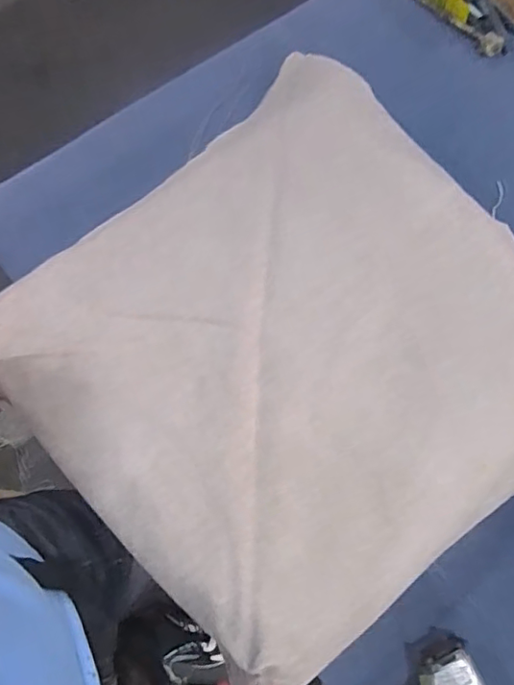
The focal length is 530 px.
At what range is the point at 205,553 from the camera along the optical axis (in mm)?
477

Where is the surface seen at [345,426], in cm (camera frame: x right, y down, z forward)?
(8.7, 8.4, 51.6)

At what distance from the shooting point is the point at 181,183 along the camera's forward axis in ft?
2.20

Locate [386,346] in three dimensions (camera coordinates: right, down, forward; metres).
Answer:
(0.135, 0.006, 0.550)

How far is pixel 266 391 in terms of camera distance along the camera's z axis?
539 millimetres

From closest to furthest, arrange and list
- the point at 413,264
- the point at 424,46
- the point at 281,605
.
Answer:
1. the point at 281,605
2. the point at 413,264
3. the point at 424,46

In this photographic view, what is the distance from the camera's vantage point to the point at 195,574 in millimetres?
476

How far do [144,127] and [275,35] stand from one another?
0.23 m

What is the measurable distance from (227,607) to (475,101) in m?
0.72

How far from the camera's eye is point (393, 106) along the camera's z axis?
761 millimetres

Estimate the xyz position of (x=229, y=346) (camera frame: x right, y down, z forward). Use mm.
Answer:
(-28, 6, 559)

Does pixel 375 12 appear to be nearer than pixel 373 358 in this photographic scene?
No

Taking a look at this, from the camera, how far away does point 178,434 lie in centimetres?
52.4

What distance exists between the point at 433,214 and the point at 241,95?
1.114 feet

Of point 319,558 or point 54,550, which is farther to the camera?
point 54,550

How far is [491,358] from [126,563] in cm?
45.7

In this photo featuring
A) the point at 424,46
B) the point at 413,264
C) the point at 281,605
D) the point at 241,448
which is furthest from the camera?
the point at 424,46

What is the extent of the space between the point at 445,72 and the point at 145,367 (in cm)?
60.0

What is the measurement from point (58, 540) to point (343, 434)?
0.30 meters

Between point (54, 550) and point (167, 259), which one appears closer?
point (54, 550)

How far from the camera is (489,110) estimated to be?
0.75 m

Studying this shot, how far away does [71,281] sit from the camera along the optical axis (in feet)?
1.95

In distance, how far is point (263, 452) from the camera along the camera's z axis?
0.51 meters
